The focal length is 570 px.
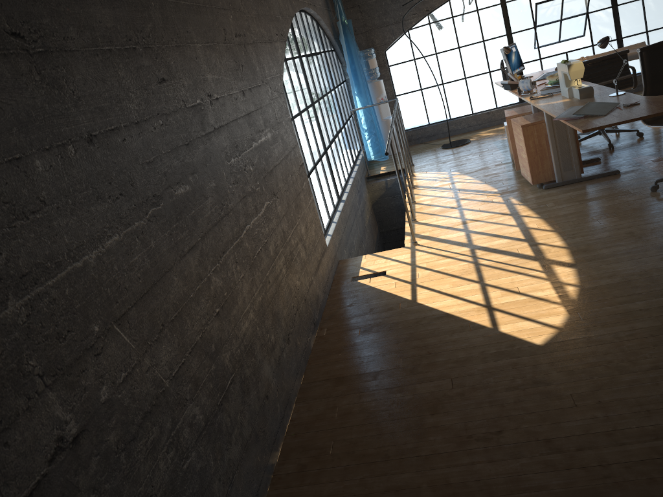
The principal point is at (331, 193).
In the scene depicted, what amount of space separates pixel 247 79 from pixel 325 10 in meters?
4.12

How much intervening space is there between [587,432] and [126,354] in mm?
1611

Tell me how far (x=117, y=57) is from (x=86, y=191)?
0.53 m

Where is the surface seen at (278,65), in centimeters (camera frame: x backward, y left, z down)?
(-391, 37, -88)

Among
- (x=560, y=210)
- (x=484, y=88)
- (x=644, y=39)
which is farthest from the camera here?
(x=484, y=88)

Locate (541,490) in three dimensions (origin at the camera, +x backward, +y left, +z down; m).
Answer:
(-1.86, -0.68, 0.97)

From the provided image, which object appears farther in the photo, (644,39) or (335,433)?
(644,39)

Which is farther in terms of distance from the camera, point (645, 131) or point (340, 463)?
point (645, 131)

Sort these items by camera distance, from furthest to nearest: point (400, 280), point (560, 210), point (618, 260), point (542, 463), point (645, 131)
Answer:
point (645, 131)
point (560, 210)
point (400, 280)
point (618, 260)
point (542, 463)

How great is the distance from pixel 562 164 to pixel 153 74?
367 centimetres

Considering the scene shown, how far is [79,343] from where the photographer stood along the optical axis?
1.35 meters

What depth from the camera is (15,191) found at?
49.4 inches

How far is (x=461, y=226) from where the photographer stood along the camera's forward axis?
4445 mm

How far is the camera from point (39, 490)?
114 cm

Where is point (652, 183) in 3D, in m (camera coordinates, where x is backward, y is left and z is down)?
(-4.24, -2.38, -0.07)

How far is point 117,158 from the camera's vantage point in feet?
5.52

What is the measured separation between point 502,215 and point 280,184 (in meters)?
1.99

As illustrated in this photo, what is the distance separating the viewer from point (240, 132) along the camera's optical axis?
2822mm

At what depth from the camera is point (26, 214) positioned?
4.17 ft

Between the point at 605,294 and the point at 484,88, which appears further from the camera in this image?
the point at 484,88

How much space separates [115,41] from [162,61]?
0.31 metres

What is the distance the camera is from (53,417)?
122 cm

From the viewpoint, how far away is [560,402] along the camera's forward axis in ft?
7.32
